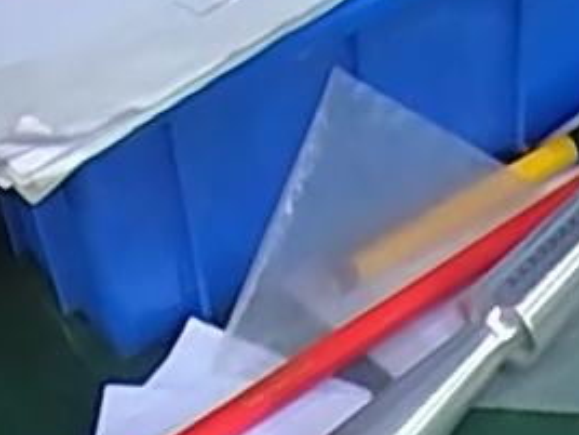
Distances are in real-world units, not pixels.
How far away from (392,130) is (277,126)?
34mm

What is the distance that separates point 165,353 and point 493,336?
0.084 metres

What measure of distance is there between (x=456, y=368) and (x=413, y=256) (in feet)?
0.164

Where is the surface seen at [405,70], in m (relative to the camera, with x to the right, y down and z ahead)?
(0.030, -0.038, 0.348)

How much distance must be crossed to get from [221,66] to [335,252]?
7.6cm

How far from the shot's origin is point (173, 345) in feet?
1.111

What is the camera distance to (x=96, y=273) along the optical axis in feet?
1.140

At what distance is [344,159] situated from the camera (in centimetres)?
33.8

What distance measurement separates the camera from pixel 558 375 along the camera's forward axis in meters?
0.331

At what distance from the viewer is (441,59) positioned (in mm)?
354

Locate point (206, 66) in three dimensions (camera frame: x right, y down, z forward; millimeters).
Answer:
(-18, -33, 289)

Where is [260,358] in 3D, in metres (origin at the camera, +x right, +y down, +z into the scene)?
(-0.007, 0.036, 0.332)

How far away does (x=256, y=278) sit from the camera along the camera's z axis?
0.331 metres

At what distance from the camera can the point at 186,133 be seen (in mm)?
303

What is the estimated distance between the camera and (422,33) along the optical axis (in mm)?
343

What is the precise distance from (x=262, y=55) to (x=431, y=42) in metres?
0.066

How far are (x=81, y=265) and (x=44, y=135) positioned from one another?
82 millimetres

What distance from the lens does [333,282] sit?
1.155ft
